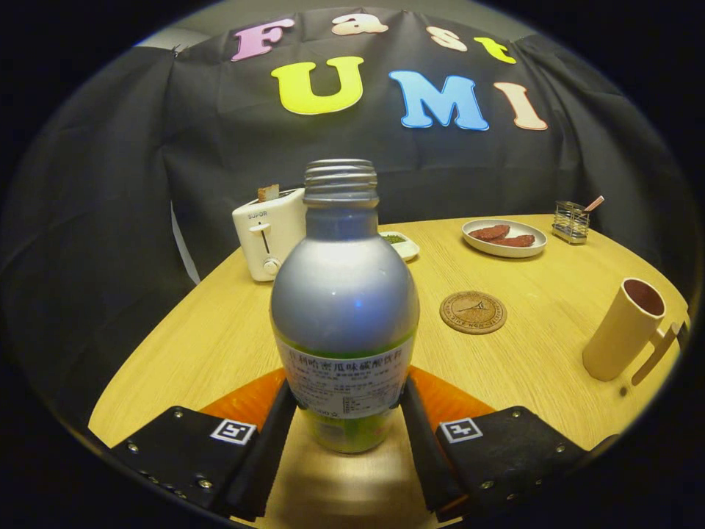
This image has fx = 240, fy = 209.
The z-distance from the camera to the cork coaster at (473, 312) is 26.3 cm.
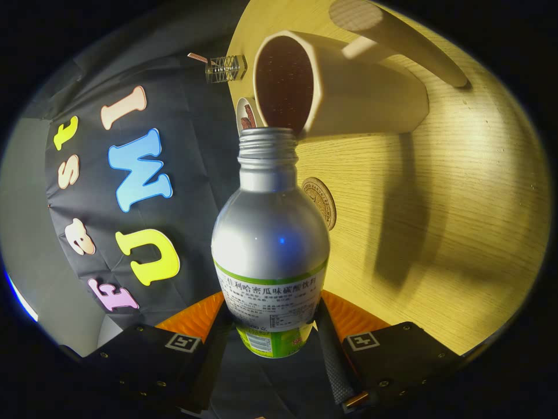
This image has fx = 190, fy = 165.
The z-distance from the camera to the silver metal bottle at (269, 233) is 7.7 cm.
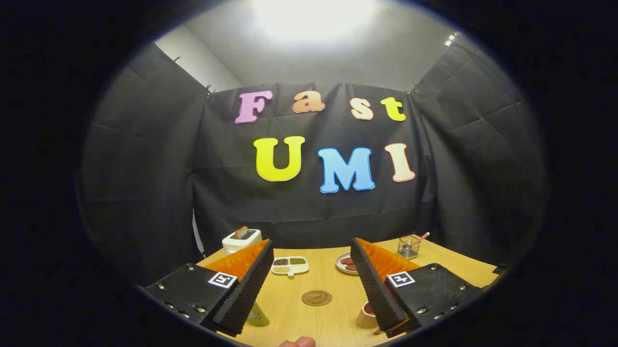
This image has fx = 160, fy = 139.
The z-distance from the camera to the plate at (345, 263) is 52.0 cm.
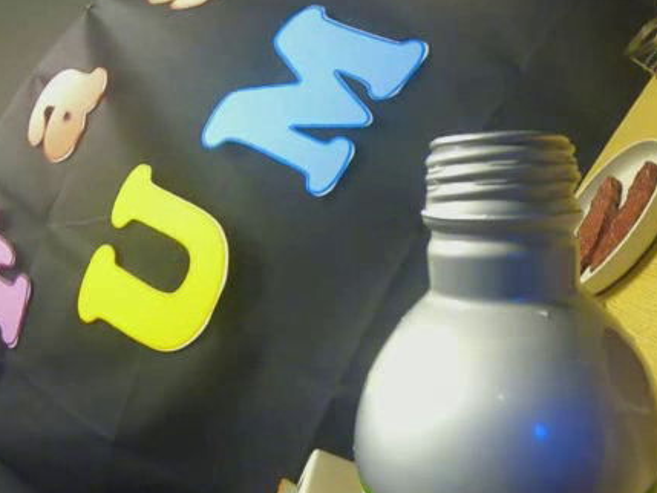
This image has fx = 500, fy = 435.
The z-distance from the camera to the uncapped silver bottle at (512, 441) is 6.5 cm.
